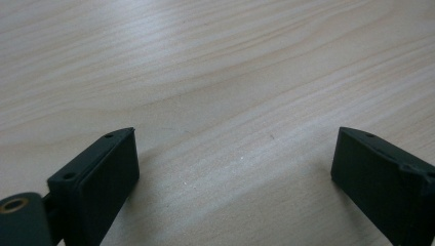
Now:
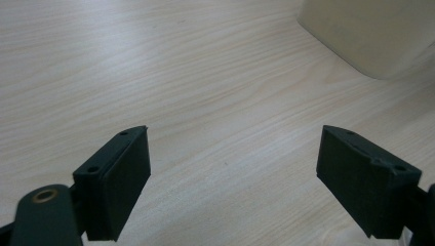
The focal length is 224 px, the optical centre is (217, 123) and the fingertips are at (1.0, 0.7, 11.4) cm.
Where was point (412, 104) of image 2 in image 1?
out of view
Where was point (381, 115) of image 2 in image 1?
out of view
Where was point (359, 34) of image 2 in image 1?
out of view
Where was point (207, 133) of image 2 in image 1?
[243, 91]
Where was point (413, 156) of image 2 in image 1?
out of view
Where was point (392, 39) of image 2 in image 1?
out of view
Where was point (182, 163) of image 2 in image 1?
[203, 134]
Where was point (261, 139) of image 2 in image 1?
[326, 101]
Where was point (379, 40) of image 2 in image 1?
out of view
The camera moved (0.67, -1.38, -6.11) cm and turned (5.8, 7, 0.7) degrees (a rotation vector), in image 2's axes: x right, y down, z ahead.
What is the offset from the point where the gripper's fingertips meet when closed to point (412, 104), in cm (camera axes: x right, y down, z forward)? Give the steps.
Match in image 1: out of view, so can't triangulate
Depth ≈ 22.7 cm
Right of the camera ≈ 20.1 cm
Down from the camera ≈ -2.0 cm
From the fingertips = (right, down, depth) - fingertips = (20.1, -2.0, 22.7) - (1.0, 0.7, 11.4) = (19.1, -2.7, 11.3) cm
If I closed now, would that point be between the fingertips? no
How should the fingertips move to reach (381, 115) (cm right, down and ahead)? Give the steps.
Match in image 1: out of view, so can't triangulate
Depth ≈ 21.4 cm
Right of the camera = (x - centre x) × depth / focal length = (381 - 217) × 21.4 / 224 = 15.7 cm
Down from the camera = (y - centre y) × depth / focal length = (115 - 123) × 21.4 / 224 = -0.8 cm
From the fingertips = (right, down, depth) - fingertips = (15.7, -0.8, 21.4) - (1.0, 0.7, 11.4) = (14.7, -1.5, 10.0) cm
If I closed now, would that point be between the fingertips? no
